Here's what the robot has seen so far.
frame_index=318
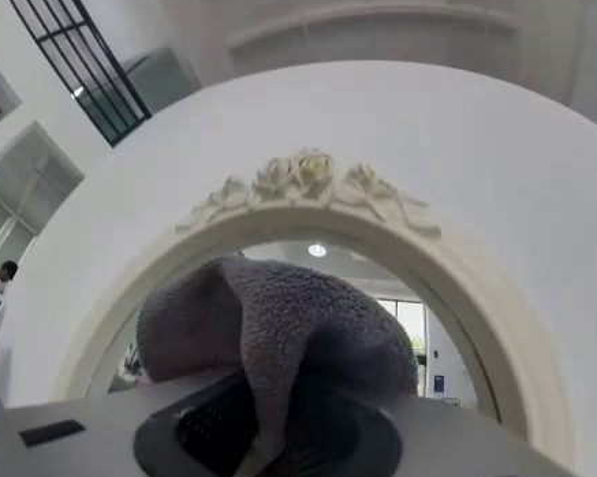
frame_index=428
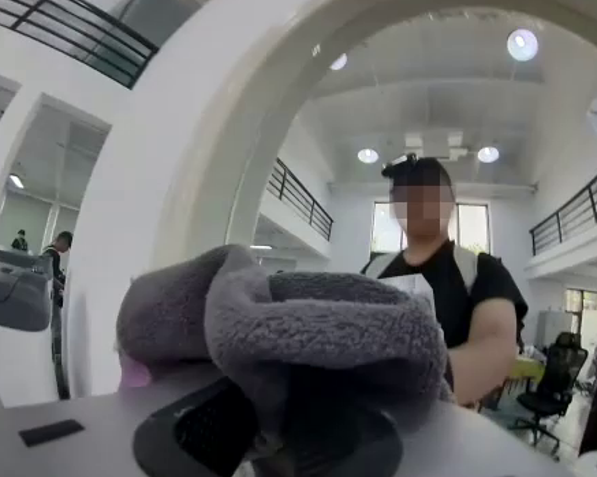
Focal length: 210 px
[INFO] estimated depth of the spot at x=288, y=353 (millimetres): 66
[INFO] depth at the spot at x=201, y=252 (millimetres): 124
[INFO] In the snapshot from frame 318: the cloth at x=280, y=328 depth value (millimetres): 80
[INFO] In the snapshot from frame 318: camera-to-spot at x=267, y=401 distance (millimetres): 78
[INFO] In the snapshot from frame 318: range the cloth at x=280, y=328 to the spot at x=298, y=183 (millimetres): 183
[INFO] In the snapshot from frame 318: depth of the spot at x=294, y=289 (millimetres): 86
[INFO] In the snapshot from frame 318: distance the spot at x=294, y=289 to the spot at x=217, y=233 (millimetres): 199
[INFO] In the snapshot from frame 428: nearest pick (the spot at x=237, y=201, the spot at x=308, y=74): spot at x=237, y=201
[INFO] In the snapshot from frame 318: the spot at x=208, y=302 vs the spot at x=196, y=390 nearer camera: spot at x=196, y=390
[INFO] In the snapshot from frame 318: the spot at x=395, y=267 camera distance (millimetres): 199
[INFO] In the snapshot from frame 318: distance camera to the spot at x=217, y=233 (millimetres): 255
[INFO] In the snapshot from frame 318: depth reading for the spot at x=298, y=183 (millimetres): 234
